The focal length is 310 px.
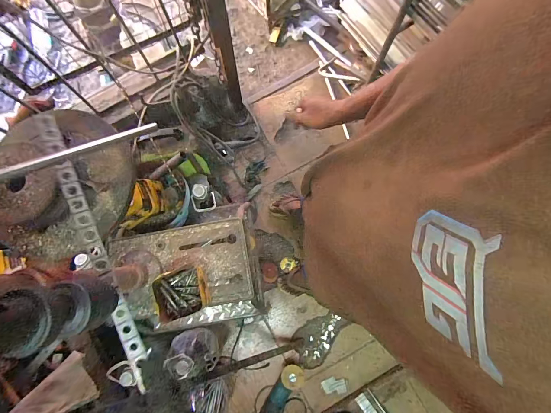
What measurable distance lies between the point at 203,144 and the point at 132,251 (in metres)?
0.41

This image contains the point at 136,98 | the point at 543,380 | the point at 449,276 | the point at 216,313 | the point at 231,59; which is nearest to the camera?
the point at 543,380

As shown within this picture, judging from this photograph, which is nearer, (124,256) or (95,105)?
(124,256)

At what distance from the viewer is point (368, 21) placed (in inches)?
41.20

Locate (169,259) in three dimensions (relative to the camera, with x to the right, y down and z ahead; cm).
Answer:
(-29.3, 14.5, 82.7)

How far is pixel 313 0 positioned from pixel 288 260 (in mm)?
1259

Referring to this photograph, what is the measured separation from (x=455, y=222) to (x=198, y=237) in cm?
74.8

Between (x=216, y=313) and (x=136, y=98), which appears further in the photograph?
(x=216, y=313)

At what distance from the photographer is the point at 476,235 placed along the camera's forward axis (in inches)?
6.64

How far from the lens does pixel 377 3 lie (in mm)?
1035

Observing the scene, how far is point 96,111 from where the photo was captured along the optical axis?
3.116 ft

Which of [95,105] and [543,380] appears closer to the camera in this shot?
[543,380]

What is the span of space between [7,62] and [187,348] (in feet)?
3.06

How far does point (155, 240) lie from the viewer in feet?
2.78

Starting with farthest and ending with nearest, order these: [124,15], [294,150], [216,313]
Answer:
[294,150] → [216,313] → [124,15]

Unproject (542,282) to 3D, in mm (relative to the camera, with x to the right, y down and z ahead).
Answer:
(120, 34, 142)

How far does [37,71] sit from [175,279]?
668 millimetres

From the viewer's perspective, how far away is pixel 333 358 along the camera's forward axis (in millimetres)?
1240

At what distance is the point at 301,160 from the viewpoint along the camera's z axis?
147.1 centimetres

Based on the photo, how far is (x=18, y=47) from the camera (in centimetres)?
72.4

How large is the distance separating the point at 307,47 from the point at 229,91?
53.9cm

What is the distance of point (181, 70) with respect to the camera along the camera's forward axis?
0.98m

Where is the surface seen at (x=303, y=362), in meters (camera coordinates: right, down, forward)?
(0.111, 0.632, 1.249)
